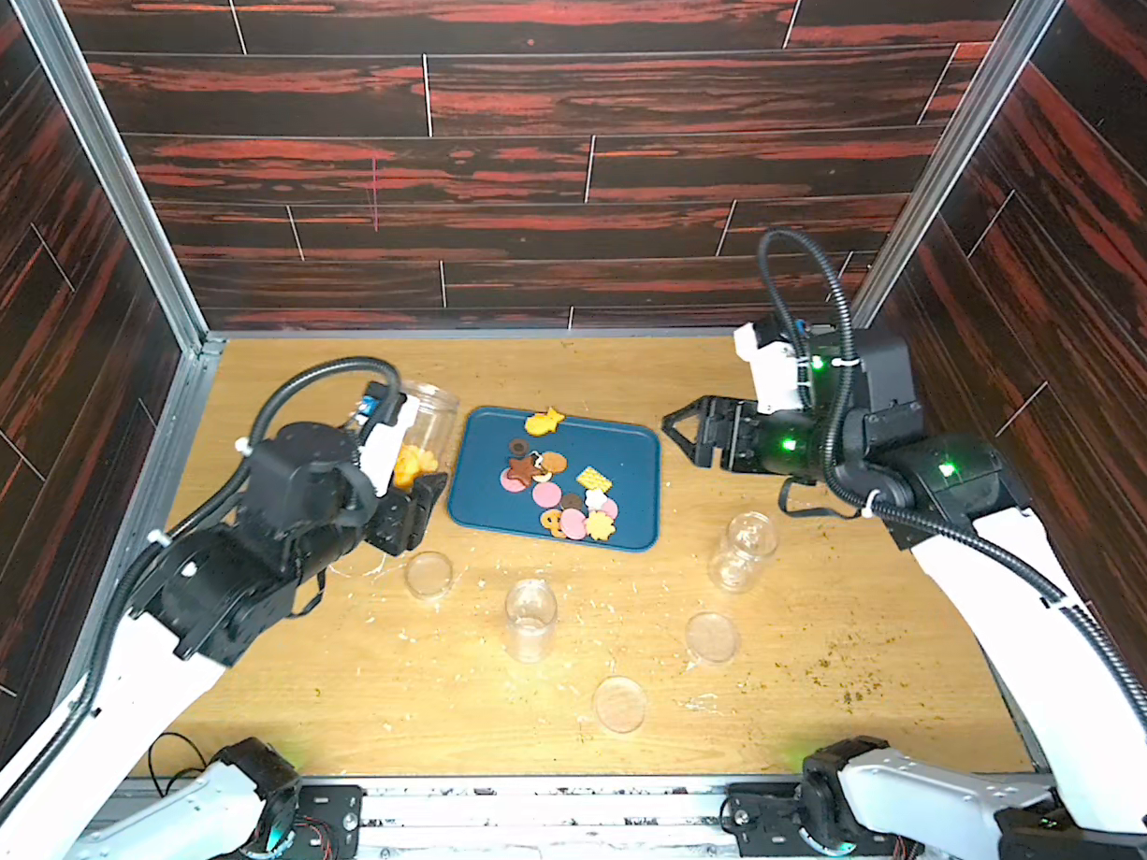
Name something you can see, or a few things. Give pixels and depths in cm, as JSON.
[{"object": "clear jar with pink cookie", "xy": [750, 533], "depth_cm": 86.0}, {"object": "clear jar with mixed cookies", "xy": [531, 616], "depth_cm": 90.5}]
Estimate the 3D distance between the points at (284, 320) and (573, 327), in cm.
52.2
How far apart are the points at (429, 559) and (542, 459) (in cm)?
22.5
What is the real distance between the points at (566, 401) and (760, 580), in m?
0.39
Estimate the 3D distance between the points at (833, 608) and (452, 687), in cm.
51.4
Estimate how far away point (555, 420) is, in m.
1.08
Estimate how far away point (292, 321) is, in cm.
124.3
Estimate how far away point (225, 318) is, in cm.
123.3
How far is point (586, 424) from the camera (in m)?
1.08
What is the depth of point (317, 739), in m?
0.81
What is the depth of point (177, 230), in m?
1.08
